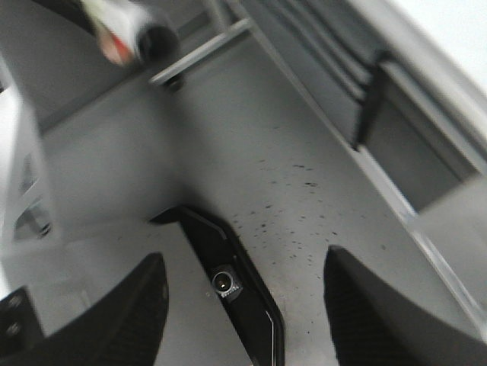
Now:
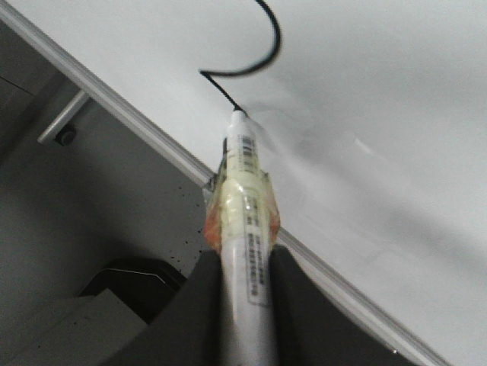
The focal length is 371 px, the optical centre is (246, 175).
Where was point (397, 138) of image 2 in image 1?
out of view
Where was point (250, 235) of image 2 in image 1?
out of view
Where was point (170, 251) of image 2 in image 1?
[235, 215]
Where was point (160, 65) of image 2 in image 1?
out of view
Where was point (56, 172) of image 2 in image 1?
[156, 114]
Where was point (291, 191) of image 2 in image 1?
out of view
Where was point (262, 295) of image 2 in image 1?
out of view
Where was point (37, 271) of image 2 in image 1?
[112, 195]
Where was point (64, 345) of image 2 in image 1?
[139, 248]
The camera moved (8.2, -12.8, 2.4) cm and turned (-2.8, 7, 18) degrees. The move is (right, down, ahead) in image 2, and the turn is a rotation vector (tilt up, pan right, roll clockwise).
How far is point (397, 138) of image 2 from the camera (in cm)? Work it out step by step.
Match in image 1: out of view, so can't triangulate
Depth ≈ 13.1 cm
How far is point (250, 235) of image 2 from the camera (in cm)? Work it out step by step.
Match in image 1: out of view, so can't triangulate
Depth ≈ 11.1 cm
